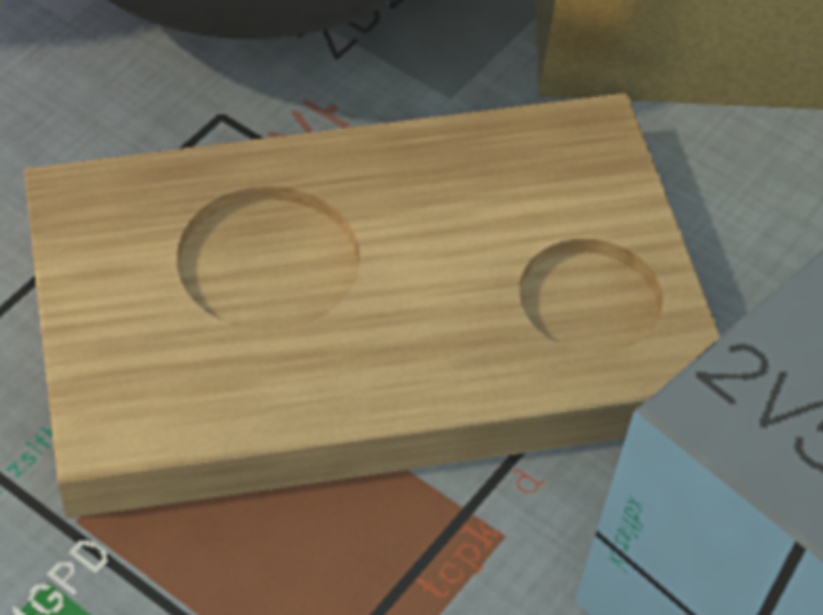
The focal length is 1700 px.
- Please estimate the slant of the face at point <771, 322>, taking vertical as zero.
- 90 degrees
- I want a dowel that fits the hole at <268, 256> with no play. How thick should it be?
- 3 cm
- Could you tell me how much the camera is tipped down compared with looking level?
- 53 degrees
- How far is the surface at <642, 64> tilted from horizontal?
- 90 degrees
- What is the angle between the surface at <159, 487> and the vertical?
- 0 degrees
